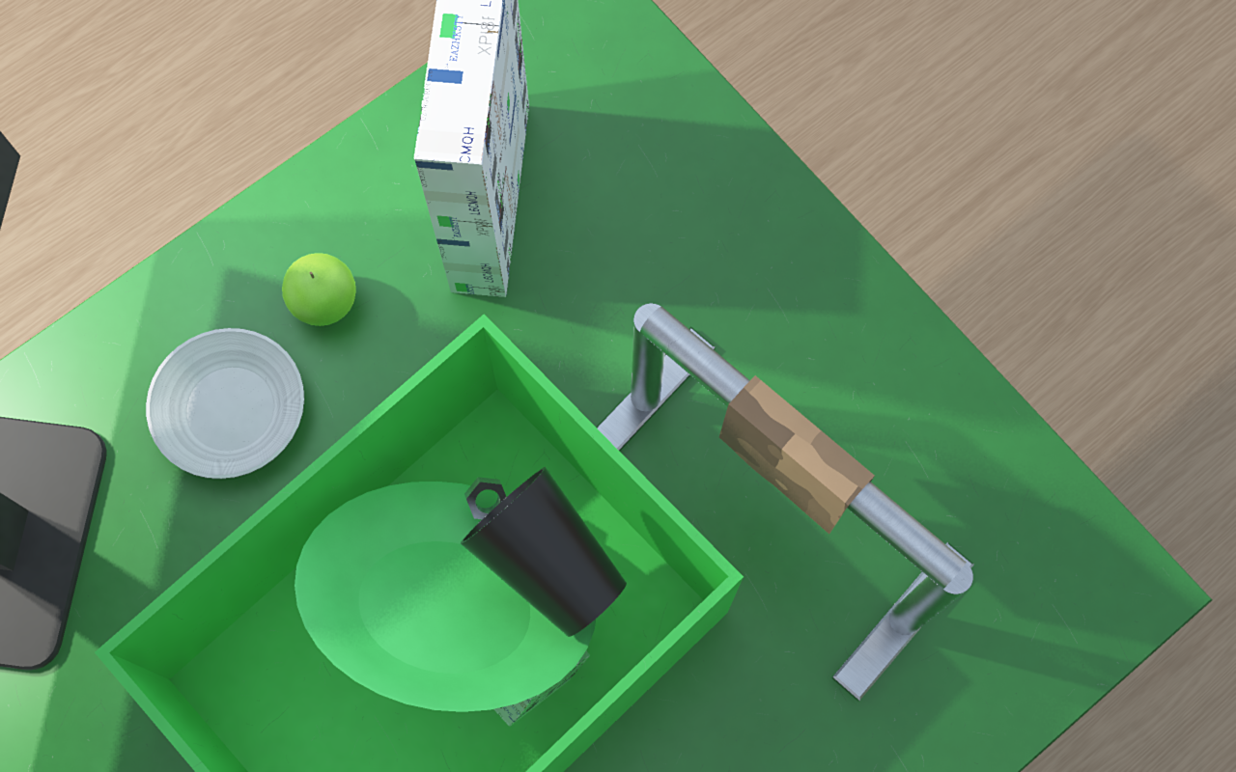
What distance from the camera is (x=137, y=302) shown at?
1.438 metres

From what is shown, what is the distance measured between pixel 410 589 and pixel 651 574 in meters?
0.228

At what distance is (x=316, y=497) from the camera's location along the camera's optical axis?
1.258 metres

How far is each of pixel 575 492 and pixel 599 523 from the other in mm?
36

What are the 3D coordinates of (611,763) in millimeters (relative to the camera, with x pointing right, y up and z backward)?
(-5, -323, -1311)

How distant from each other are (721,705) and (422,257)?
50.1cm

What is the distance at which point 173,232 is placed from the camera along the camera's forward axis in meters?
2.468

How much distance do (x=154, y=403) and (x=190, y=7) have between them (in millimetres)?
1409

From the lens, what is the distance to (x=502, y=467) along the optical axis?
1.387 meters

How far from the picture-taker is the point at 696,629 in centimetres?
123.4

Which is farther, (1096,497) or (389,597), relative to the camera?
(1096,497)

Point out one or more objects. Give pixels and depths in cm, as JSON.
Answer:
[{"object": "box", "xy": [474, 139], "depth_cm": 117.8}]

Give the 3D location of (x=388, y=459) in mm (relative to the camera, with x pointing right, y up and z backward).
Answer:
(-198, -64, -1326)

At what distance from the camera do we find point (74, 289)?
7.994 feet

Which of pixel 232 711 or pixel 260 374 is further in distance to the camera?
pixel 260 374

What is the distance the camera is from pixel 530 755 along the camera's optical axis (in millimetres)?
1310

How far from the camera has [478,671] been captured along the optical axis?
119.5cm

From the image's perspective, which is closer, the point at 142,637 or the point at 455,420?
the point at 142,637
